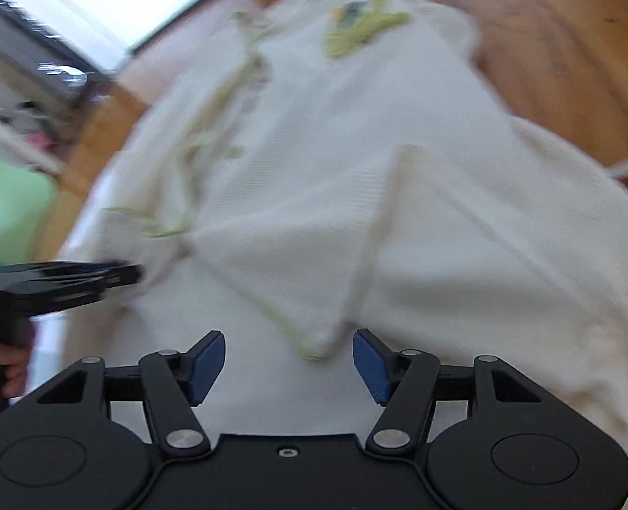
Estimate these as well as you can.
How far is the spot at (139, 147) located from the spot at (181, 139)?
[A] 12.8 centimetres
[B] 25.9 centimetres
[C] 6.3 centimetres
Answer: [A]
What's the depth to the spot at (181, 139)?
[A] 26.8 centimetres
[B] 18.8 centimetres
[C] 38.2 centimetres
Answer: [C]
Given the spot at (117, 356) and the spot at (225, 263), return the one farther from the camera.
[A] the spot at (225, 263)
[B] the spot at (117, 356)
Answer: [B]
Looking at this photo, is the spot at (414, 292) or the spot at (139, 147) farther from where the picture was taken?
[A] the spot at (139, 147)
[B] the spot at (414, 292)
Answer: [A]
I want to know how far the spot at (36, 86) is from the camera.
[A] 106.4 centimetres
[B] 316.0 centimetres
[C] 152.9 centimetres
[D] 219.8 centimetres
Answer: [C]
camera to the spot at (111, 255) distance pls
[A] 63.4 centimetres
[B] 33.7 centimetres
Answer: [B]
